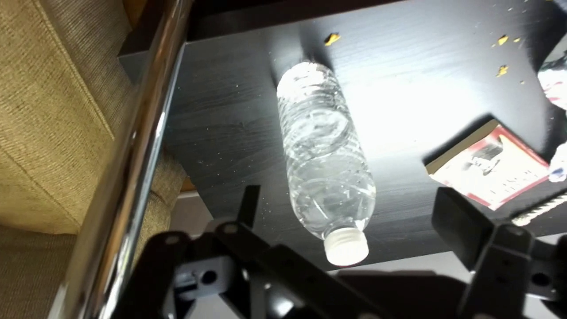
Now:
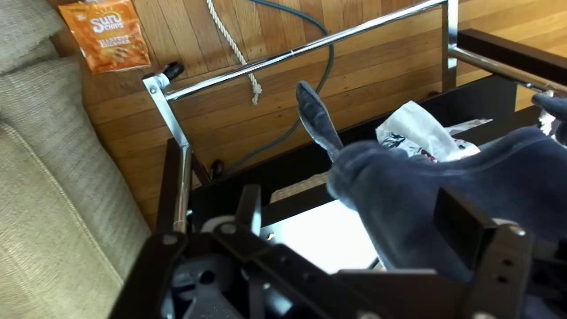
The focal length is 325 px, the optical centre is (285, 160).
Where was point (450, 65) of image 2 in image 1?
out of view
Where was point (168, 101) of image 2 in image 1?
out of view
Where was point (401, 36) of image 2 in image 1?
out of view
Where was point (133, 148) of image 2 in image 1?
out of view
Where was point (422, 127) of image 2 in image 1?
out of view
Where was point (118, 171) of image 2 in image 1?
out of view
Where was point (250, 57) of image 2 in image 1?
out of view
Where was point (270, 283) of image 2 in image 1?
on the gripper
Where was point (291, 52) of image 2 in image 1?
out of view
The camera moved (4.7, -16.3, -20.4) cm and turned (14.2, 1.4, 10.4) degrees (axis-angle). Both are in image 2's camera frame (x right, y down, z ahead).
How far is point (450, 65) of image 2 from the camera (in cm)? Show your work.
Same point in image 1: out of view, so can't triangulate
Estimated depth ≈ 82.2 cm
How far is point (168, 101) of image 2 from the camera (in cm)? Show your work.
Same point in image 1: out of view, so can't triangulate
Estimated depth ≈ 71.9 cm
